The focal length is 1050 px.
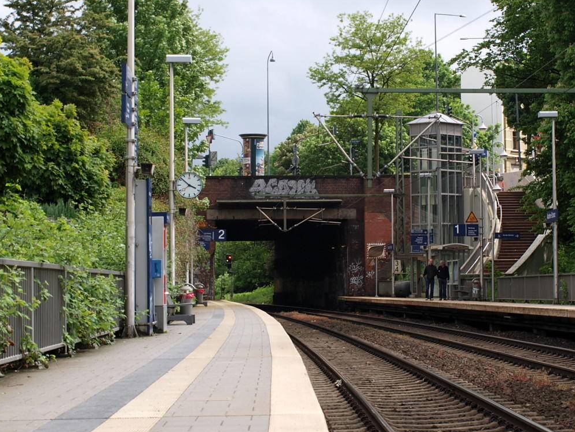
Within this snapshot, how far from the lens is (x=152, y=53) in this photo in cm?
5443

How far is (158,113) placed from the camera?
51538 millimetres

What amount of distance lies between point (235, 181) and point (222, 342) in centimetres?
3604

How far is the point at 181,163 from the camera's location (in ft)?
168

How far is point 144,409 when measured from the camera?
9.31 m

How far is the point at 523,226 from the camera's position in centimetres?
5420

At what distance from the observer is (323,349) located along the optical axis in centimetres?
2119

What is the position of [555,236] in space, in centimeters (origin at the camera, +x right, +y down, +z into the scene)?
(939, 71, 3636)

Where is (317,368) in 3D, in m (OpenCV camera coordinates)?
(0.48, 2.44, 16.83)

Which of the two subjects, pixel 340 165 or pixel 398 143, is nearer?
pixel 398 143

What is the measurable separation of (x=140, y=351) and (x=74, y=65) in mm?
22429

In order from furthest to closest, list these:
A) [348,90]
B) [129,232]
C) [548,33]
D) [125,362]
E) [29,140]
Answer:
[348,90] > [548,33] > [29,140] > [129,232] > [125,362]

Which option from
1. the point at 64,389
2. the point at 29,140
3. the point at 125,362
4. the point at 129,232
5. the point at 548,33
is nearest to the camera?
the point at 64,389

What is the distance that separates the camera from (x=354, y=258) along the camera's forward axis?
5709 centimetres

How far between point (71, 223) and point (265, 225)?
3913cm

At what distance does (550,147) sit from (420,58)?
103ft

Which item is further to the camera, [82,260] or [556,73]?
[556,73]

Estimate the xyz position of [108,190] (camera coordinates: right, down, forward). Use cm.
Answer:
(-556, -80, 3286)

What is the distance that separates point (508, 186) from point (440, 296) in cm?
3789

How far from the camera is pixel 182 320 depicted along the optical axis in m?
29.5

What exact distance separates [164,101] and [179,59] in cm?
2219

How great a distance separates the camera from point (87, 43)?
3927cm

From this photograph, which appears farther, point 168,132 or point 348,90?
point 348,90
